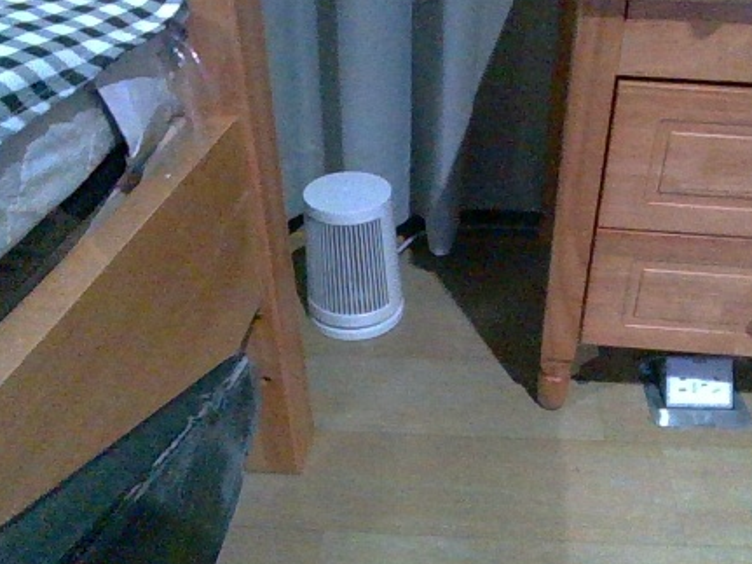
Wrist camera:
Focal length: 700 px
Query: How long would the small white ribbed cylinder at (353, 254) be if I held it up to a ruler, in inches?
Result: 9.0 inches
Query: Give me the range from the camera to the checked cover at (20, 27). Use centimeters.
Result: 36.6 centimeters
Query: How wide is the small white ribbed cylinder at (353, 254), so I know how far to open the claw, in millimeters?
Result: 121 millimeters
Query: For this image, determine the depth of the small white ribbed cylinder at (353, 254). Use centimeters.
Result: 88.9 centimeters
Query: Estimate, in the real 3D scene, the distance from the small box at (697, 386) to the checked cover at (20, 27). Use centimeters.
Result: 75.5 centimeters
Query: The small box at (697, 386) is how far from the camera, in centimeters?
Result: 83.8 centimeters
